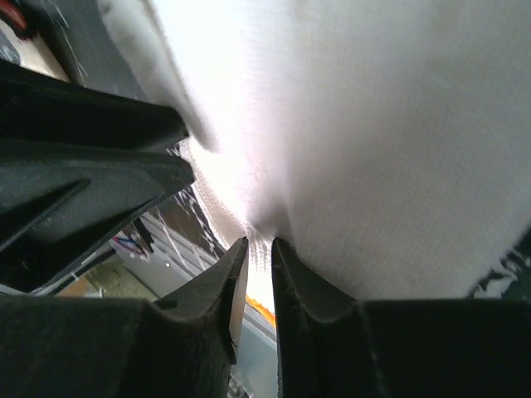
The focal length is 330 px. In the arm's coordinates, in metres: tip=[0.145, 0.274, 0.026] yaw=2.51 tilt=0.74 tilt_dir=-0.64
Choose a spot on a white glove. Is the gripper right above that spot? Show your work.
White glove: at (373, 133)
Spot straight below the gripper: (269, 237)
Error right in the image ≈ 0.029 m
Error up in the image ≈ 0.067 m
Image right, in the arm's axes = (cos(yaw), sin(yaw)) = (cos(2.51), sin(2.51)) = (-0.807, 0.590)
Image up, in the arm's axes = (-sin(yaw), cos(yaw)) = (-0.590, -0.807)
Move = error right · image right + error up · image up = 0.029 · (-0.807, 0.590) + 0.067 · (-0.590, -0.807) = (-0.063, -0.037) m
Goal = tip + move = (0.145, 0.274) + (-0.063, -0.037) = (0.082, 0.237) m
Distance to move = √((-0.063)² + (-0.037)²) = 0.073 m
Lined up (within 0.02 m)? 0.073 ≥ 0.02, so no
